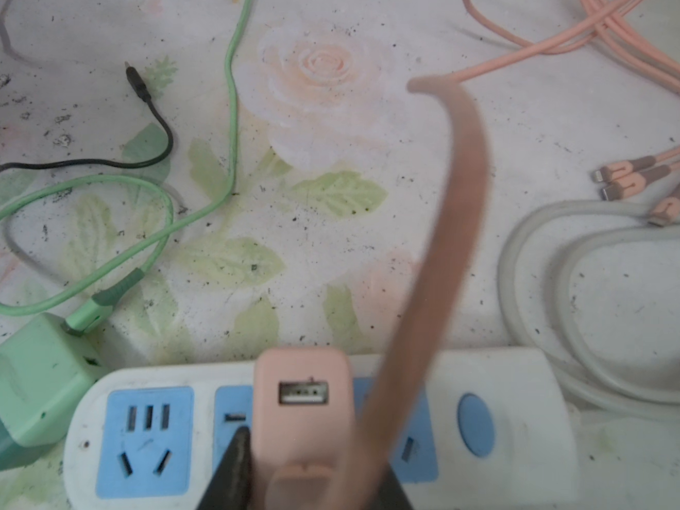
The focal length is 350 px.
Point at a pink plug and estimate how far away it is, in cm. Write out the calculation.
Pixel: (303, 402)
Endpoints: (251, 442), (345, 443)
Size in the image = √((345 − 251)² + (443 − 442)²) = 94 px
Physical size ≈ 2.2 cm
Distance from the camera = focal length × physical size / size in the image = 350 × 2.2 / 94 = 8.2 cm
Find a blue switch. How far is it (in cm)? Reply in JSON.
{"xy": [476, 425], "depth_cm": 13.0}
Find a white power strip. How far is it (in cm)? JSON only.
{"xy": [530, 402], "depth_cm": 13.3}
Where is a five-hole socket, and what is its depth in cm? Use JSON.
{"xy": [145, 434], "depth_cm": 13.1}
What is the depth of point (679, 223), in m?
0.19
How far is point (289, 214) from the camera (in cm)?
19.4
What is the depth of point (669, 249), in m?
0.18
